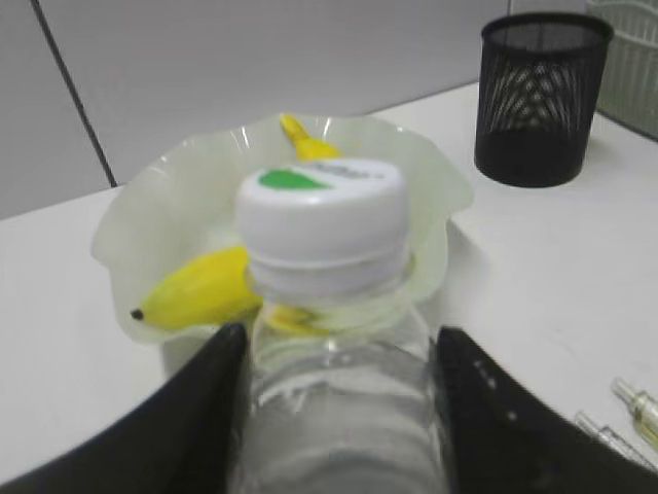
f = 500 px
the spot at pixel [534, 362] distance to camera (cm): 24.9
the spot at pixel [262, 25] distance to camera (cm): 41.3
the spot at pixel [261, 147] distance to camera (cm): 37.3
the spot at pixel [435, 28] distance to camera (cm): 47.7
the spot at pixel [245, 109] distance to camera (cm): 44.4
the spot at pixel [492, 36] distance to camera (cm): 35.8
